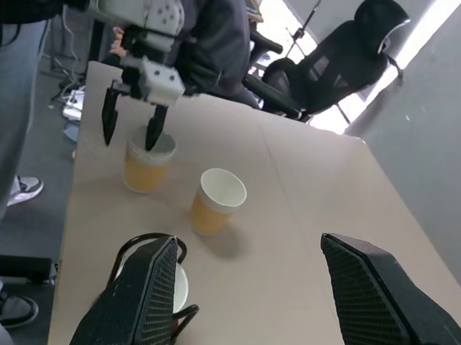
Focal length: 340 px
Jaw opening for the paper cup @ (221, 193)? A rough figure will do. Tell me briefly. Something like 6 centimetres.
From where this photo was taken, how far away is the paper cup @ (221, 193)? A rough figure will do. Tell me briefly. It's about 51 centimetres away.
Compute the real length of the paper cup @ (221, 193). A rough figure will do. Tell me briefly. About 10 centimetres.
